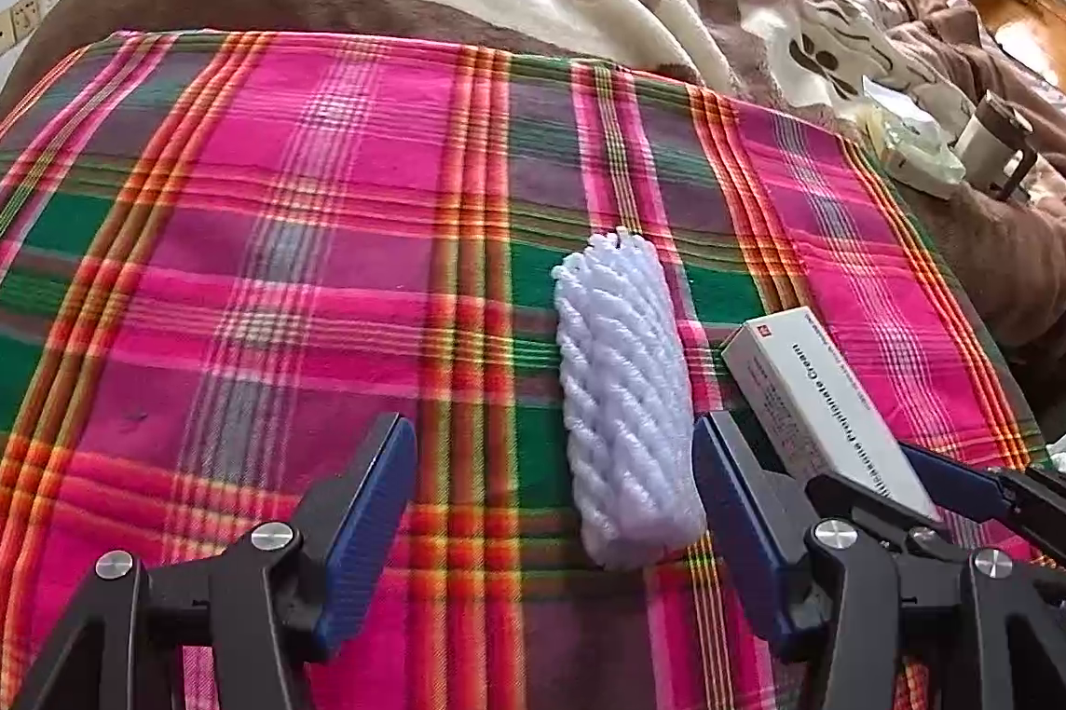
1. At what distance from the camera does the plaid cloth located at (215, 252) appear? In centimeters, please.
It's about 18.4cm away.
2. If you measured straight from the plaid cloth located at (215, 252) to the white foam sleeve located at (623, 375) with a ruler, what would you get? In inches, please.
5.9in
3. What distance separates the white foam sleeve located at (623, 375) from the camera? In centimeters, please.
Approximately 16.0cm.
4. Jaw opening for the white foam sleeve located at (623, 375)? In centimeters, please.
That'd be about 3.7cm.
